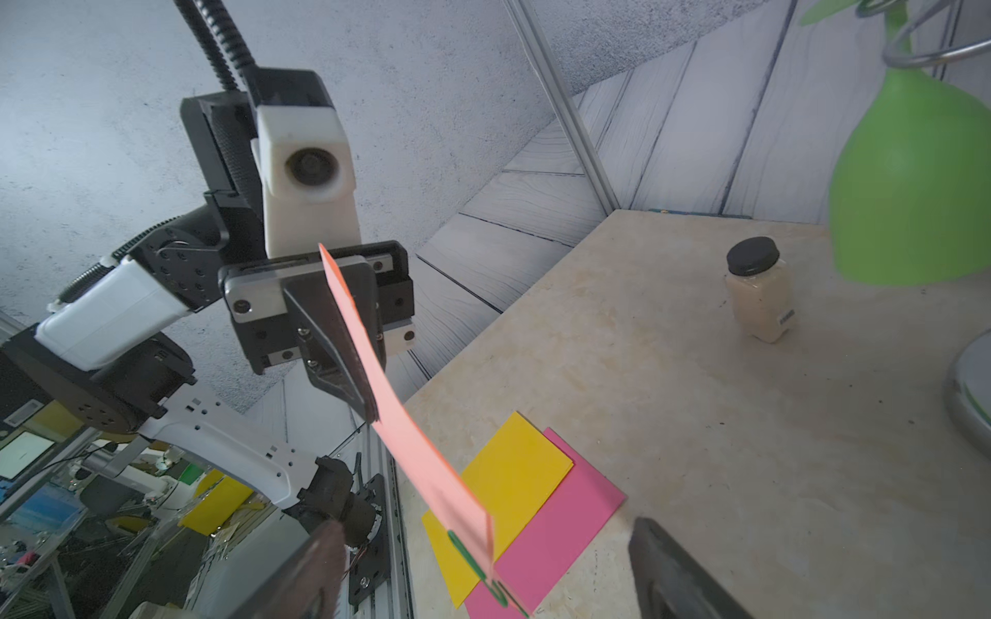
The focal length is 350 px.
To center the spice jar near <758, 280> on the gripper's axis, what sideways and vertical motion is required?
You'd move 265 millimeters right and 26 millimeters down.
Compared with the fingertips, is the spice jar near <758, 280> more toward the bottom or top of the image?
The spice jar near <758, 280> is closer to the top edge than the fingertips.
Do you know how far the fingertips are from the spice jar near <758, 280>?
Around 378 millimeters, I'd say.
